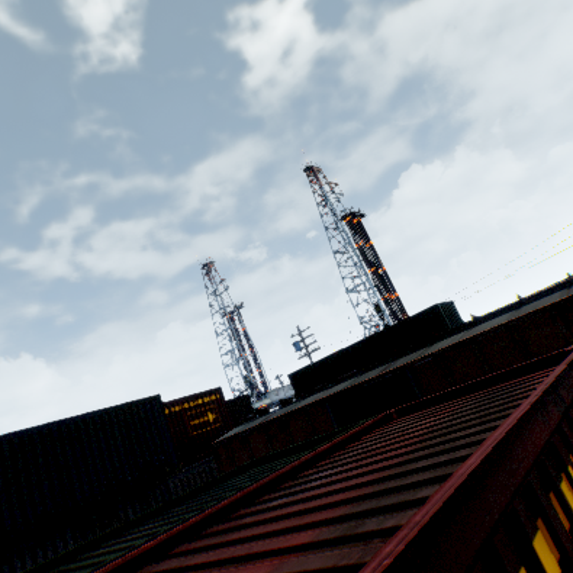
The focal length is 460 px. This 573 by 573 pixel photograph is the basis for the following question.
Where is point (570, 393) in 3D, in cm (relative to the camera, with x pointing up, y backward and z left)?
(-74, -338, -197)

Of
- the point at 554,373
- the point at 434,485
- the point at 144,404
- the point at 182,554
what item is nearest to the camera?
the point at 434,485

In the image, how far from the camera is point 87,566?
437 centimetres

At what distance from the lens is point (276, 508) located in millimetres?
3450

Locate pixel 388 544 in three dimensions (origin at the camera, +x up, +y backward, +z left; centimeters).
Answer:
(-73, -139, -29)

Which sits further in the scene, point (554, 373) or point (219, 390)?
point (219, 390)

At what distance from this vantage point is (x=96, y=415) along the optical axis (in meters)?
16.4

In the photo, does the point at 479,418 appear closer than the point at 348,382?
Yes

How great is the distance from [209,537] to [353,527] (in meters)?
1.66

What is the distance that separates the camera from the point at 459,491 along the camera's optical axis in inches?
66.1

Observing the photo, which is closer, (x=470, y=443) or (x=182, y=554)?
(x=470, y=443)

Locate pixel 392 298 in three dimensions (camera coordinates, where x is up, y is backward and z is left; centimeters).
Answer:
(-162, -6557, -1459)

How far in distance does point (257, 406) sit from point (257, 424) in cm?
6483

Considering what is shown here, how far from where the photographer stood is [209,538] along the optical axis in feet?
10.5

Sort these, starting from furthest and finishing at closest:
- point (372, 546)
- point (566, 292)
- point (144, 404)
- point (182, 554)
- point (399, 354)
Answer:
1. point (144, 404)
2. point (399, 354)
3. point (566, 292)
4. point (182, 554)
5. point (372, 546)

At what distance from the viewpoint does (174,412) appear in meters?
21.9

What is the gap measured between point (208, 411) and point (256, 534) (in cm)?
2135

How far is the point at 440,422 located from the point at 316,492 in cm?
149

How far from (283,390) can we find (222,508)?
71.7 metres

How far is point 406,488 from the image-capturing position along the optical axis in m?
2.52

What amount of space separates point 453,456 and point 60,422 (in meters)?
15.6

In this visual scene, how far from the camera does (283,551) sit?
89.1 inches

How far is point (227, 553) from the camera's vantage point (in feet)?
8.56
